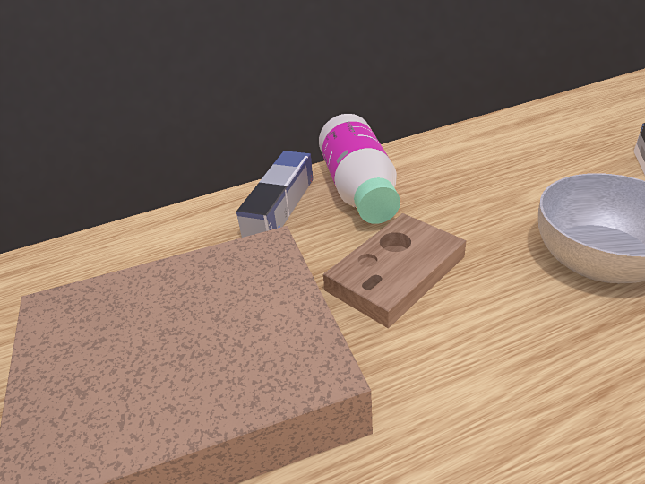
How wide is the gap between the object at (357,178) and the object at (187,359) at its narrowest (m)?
0.055
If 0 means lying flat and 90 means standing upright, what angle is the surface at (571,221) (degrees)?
44
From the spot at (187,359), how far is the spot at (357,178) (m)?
0.179
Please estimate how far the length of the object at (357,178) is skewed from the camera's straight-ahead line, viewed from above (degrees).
8
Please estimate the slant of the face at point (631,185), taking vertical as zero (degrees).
2
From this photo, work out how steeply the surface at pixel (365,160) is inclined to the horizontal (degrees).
25
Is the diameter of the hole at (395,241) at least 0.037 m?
no
